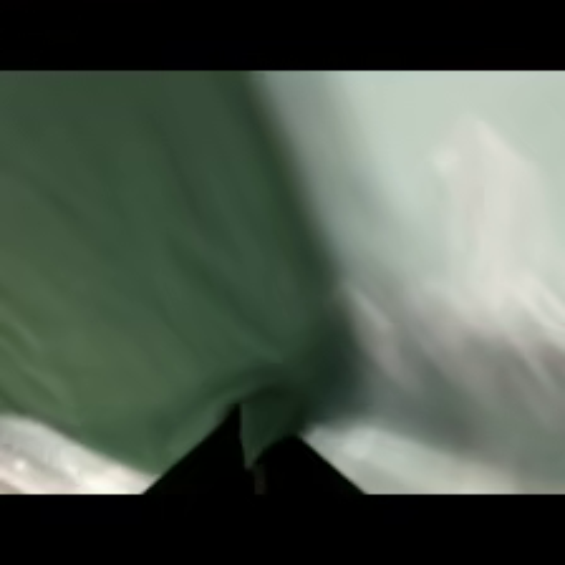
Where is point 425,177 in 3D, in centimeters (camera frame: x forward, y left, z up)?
(10.8, -3.4, 2.5)

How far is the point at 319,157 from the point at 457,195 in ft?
0.096

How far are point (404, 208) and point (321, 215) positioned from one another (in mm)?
20

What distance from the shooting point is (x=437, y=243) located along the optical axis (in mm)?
115

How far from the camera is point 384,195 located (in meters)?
0.115

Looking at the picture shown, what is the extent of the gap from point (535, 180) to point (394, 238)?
0.030m

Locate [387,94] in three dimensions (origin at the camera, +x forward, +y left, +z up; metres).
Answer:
(0.104, -0.025, 0.039)

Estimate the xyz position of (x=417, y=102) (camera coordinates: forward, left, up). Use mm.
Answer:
(101, -30, 37)

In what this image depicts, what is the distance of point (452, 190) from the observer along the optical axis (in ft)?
0.349

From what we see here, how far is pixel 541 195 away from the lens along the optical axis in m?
0.098

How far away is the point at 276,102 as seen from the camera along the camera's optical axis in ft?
0.387

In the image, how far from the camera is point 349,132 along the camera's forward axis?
0.112m

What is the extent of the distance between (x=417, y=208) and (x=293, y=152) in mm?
29

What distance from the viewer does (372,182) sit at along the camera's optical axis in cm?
11.6

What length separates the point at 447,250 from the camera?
11.5 cm

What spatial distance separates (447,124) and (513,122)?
0.011 metres

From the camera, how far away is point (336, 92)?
0.359ft

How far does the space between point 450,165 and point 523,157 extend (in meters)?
0.012
